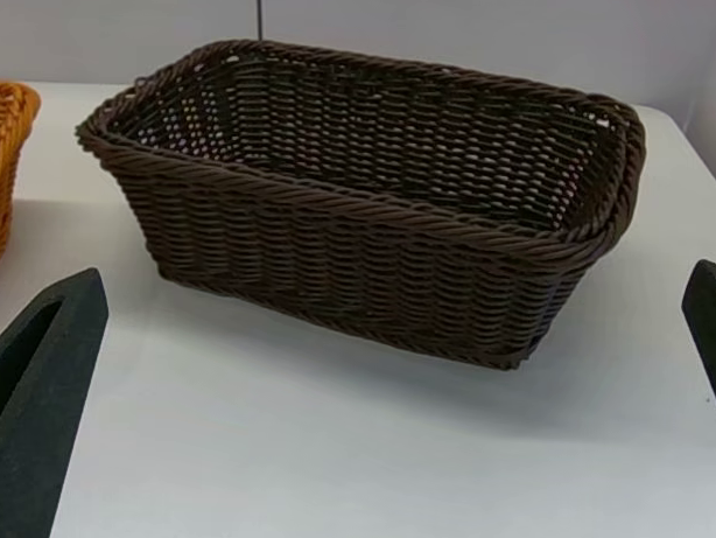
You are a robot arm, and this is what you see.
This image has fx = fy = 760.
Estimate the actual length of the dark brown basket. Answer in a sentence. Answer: The physical length of the dark brown basket comes to roughly 10.5 in.
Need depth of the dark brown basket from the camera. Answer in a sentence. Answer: The range from the camera to the dark brown basket is 13.8 in.
